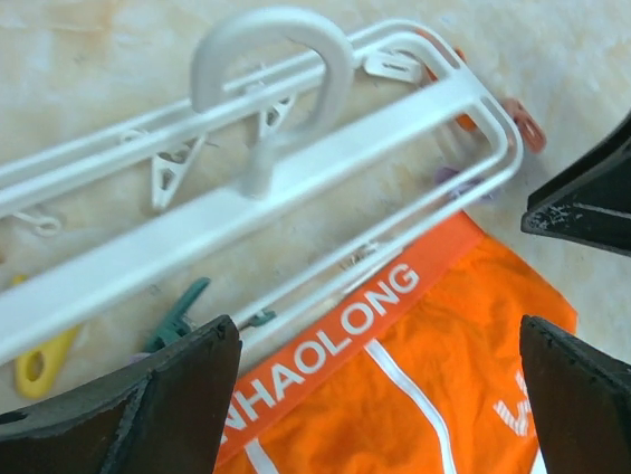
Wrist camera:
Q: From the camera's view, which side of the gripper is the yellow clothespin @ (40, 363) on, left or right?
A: Left
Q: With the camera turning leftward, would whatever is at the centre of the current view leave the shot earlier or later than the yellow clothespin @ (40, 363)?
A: Earlier
